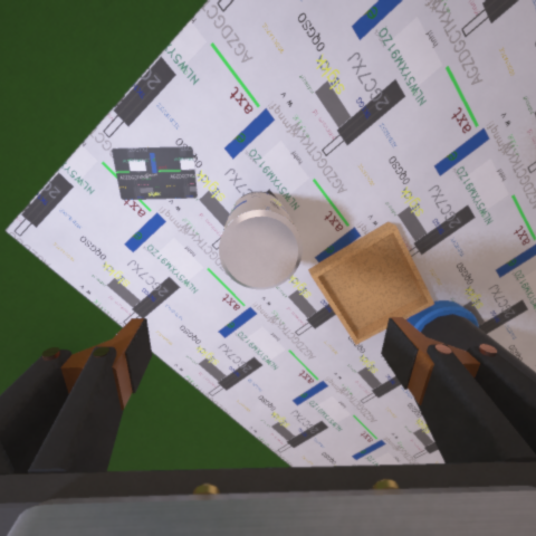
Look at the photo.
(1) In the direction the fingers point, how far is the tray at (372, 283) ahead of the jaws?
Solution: 227 mm
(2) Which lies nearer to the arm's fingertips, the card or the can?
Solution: the can
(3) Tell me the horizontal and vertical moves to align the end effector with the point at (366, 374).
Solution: right by 164 mm and down by 236 mm
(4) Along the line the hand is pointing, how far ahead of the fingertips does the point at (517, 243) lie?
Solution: 227 mm
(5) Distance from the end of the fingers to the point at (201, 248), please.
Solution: 247 mm
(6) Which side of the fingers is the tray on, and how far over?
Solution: right by 149 mm
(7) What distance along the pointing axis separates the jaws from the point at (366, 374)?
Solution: 226 mm
